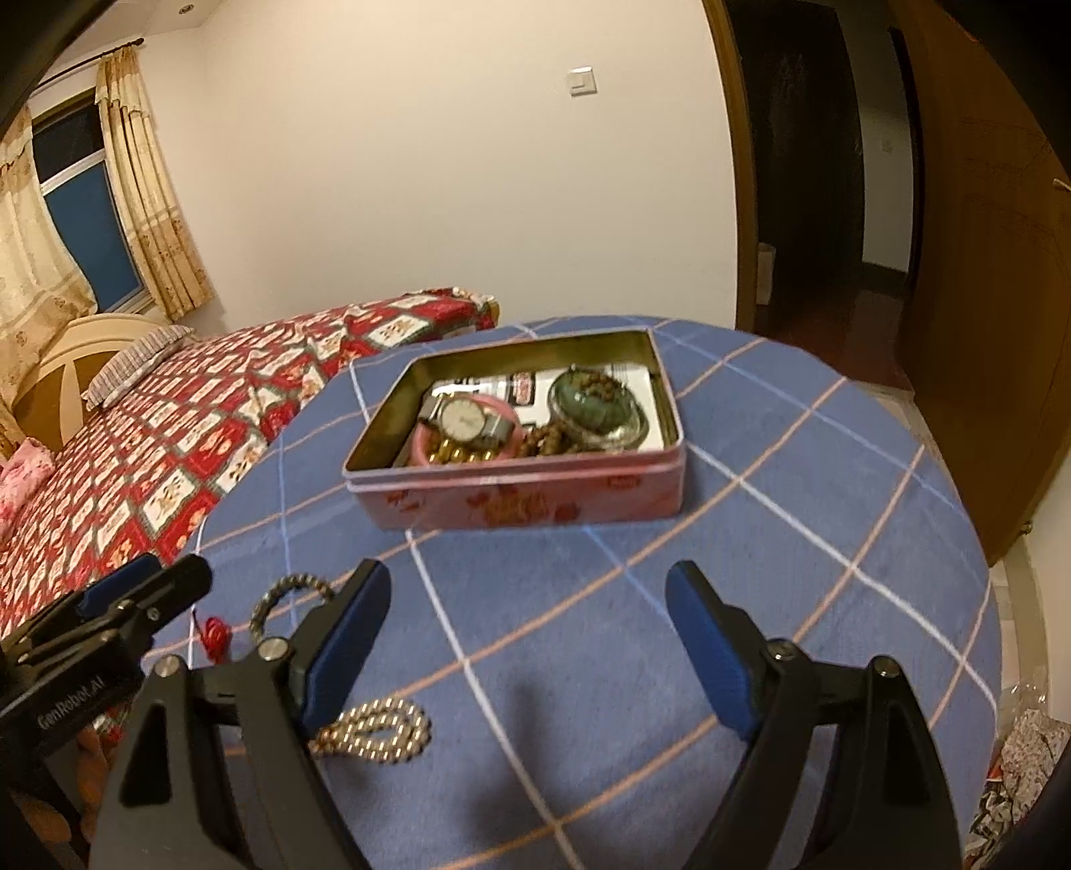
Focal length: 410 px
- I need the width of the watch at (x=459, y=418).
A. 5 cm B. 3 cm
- B. 3 cm
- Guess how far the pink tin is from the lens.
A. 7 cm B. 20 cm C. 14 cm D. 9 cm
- B. 20 cm
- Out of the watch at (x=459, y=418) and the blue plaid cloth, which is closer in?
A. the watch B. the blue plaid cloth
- B. the blue plaid cloth
